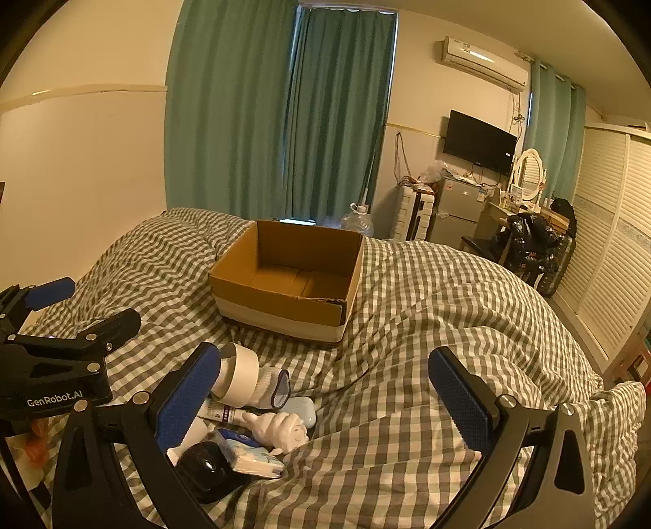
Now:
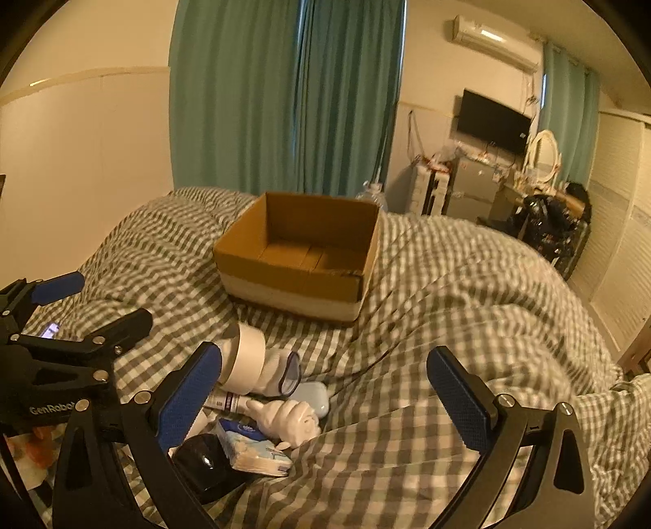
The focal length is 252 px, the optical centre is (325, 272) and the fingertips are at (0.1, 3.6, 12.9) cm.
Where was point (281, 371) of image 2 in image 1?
[272, 387]
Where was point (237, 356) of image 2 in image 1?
[234, 374]
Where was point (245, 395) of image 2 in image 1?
[241, 408]
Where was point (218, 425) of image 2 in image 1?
[218, 434]
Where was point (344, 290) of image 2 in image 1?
[328, 315]
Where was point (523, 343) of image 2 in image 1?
[492, 361]
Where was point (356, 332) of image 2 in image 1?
[340, 352]
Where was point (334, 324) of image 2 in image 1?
[320, 345]
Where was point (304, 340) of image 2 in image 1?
[292, 360]
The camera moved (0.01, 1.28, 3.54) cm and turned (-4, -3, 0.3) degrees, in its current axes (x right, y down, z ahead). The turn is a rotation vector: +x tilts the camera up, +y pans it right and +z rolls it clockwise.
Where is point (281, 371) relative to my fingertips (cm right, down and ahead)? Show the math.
In image 1: (272, 387)
Lens distortion: small
With the camera's turn undone = (272, 387) rotated by (4, 3, -0.3) degrees = (287, 366)
Shift in x = 287 - 281 = 6 px, too small to triangulate
Estimated depth ≈ 23.8 cm
Right of the camera ≈ -4.5 cm
Down from the camera ≈ 10.0 cm
Offset = (right, down, depth) - fingertips = (-4.5, 10.0, 23.8) - (0.1, 3.6, 12.9) = (-4.6, 6.4, 10.9) cm
If I closed now, would that point be between the fingertips? no
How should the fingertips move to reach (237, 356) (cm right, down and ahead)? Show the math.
In image 1: (234, 374)
Lens distortion: too large to triangulate
Estimated depth ≈ 22.2 cm
Right of the camera ≈ -8.4 cm
Down from the camera ≈ 8.0 cm
Offset = (right, down, depth) - fingertips = (-8.4, 8.0, 22.2) - (0.1, 3.6, 12.9) = (-8.5, 4.4, 9.3) cm
If I closed now, would that point be between the fingertips? no
